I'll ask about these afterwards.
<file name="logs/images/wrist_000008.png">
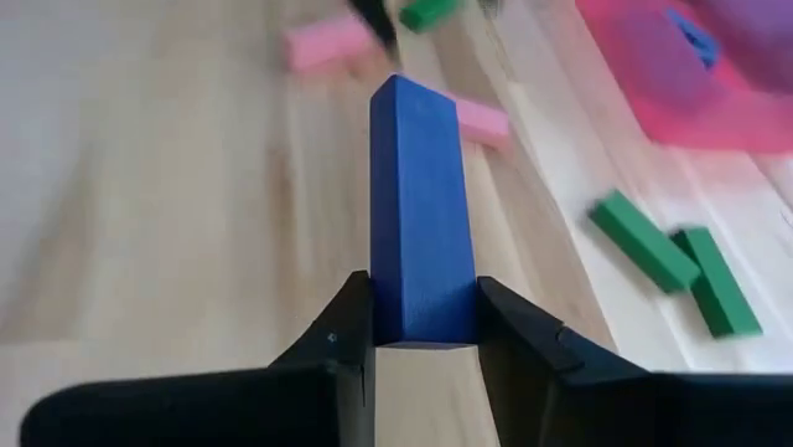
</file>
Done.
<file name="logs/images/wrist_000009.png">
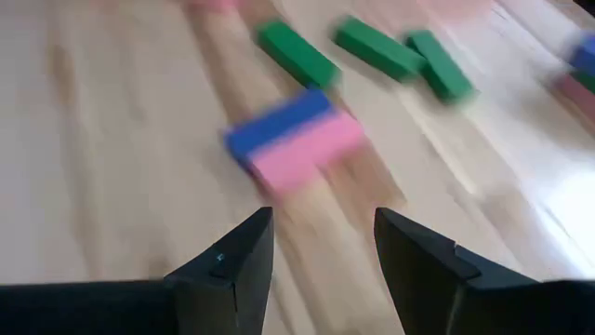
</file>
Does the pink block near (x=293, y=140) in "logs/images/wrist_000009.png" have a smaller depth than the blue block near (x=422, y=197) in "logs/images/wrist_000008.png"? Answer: No
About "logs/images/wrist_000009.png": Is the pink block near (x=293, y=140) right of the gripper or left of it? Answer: Left
